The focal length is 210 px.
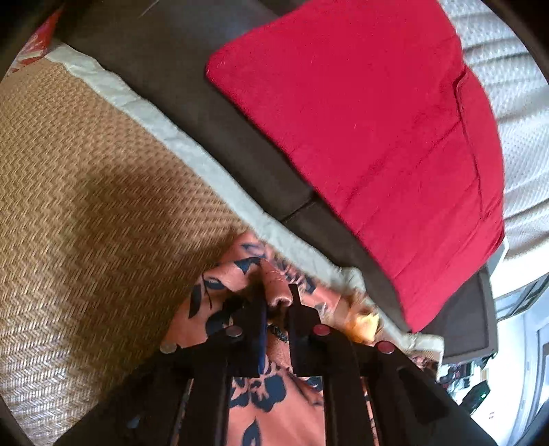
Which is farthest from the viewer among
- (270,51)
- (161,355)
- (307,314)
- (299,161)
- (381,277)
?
(381,277)

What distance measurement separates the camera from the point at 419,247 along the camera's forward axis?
370 millimetres

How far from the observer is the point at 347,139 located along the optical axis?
25.5cm

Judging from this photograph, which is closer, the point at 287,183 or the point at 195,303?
the point at 195,303

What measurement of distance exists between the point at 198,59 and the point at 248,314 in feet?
0.912

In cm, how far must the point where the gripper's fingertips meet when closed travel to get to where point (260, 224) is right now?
16.3

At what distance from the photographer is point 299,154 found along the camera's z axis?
0.271 metres

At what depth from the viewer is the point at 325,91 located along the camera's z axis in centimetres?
21.5

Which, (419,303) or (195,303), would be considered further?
(419,303)

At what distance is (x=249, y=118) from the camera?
24.1cm

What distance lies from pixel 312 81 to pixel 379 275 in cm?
40.0

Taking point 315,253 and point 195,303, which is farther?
point 315,253

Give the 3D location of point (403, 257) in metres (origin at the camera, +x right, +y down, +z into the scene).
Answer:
(0.271, 0.055, 0.385)

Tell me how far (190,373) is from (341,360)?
5.6 centimetres

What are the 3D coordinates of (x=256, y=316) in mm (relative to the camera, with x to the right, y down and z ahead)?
(-8, 39, 91)

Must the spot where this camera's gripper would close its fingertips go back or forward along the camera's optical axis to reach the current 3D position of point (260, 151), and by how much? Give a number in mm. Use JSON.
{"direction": "forward", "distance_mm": 144}

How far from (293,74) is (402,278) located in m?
0.459

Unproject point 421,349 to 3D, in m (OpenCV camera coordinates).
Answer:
(0.524, 0.420, 0.533)

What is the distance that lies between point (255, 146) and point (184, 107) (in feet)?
0.377

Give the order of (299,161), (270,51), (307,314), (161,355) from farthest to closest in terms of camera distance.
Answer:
1. (299,161)
2. (270,51)
3. (307,314)
4. (161,355)

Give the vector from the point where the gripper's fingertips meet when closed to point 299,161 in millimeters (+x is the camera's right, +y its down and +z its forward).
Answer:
(33, -131, 148)

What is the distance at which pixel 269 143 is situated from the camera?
0.868 ft

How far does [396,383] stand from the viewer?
0.049 metres

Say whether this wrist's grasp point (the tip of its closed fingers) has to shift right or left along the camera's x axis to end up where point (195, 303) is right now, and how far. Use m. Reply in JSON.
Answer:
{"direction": "left", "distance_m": 0.050}

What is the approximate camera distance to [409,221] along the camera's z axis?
33.6 centimetres

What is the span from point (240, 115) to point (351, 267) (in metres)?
0.342

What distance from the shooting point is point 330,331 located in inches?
3.08
